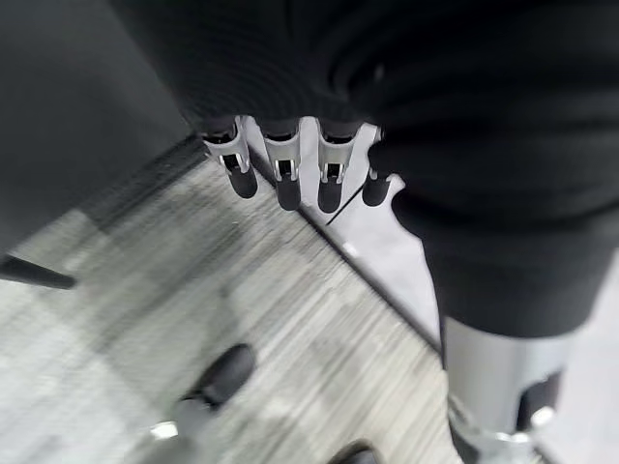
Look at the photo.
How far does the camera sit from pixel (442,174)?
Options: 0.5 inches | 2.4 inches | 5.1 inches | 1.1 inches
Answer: 2.4 inches
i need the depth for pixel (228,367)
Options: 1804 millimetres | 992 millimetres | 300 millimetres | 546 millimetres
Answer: 546 millimetres
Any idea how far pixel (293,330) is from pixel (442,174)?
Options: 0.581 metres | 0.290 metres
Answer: 0.581 metres
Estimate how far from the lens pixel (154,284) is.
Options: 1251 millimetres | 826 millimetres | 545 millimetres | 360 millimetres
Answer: 545 millimetres
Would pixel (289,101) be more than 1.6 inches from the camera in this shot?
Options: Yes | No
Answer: Yes
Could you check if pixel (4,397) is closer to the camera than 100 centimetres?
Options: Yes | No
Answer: Yes
